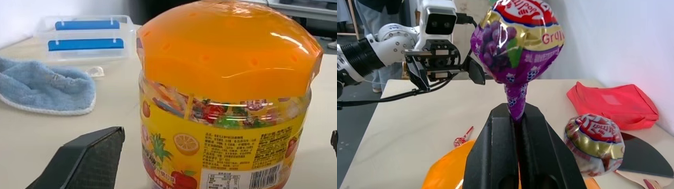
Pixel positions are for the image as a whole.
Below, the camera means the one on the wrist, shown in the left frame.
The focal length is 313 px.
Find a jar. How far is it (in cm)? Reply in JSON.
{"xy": [224, 164], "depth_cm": 19.0}
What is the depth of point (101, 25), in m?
0.695
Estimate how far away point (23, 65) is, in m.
0.485
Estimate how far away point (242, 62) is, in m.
0.171
